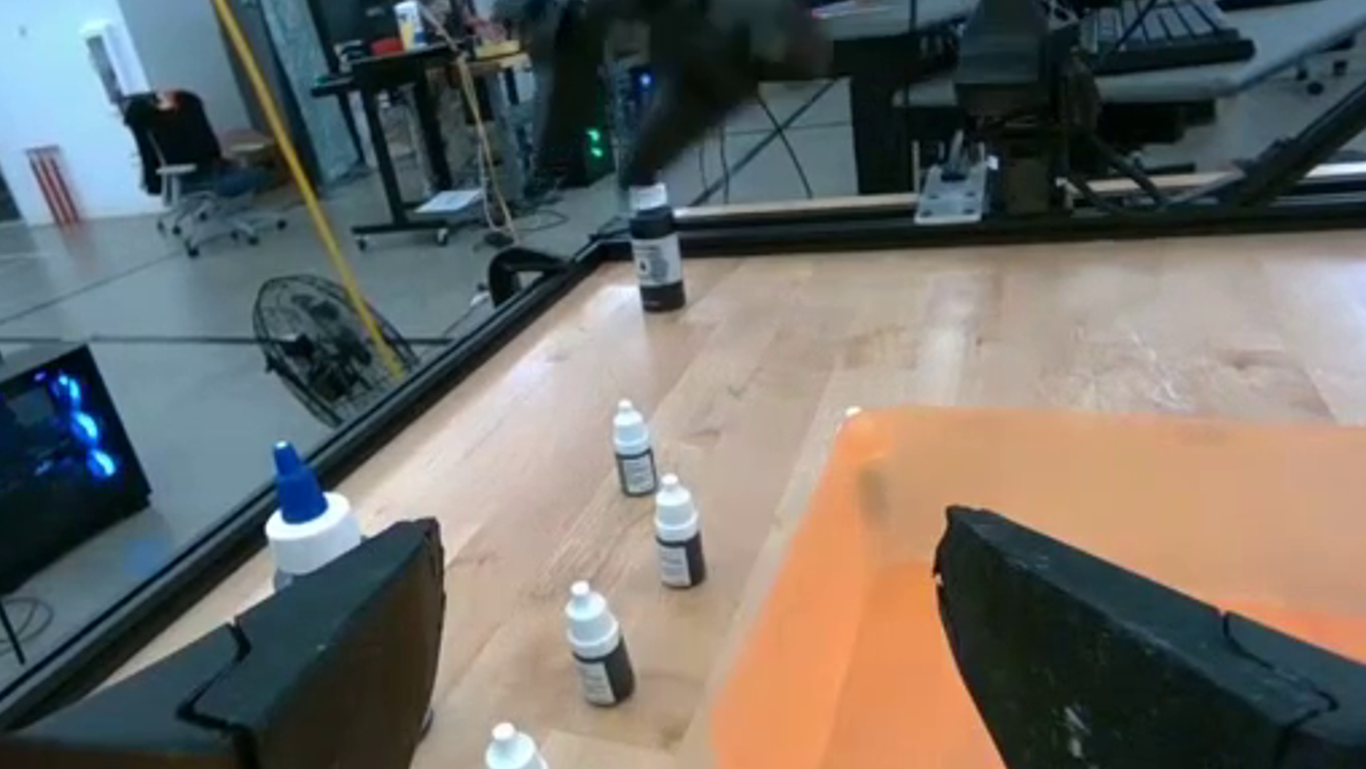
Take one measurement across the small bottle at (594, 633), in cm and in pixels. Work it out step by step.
True size ≈ 4.6 cm
Opposite edges: (581, 581), (613, 703)
Apparent size = √((613 - 581)² + (703 - 581)²) = 126 px
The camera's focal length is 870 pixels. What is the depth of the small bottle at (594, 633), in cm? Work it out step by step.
Distance from the camera = focal length × true size / apparent size = 870 × 4.6 / 126 = 31.8 cm
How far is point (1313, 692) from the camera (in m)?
0.061
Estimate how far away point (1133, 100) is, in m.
0.837
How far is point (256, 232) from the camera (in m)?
5.204
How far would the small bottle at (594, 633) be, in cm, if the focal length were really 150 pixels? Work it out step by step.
Distance from the camera = focal length × true size / apparent size = 150 × 4.6 / 126 = 5.5 cm
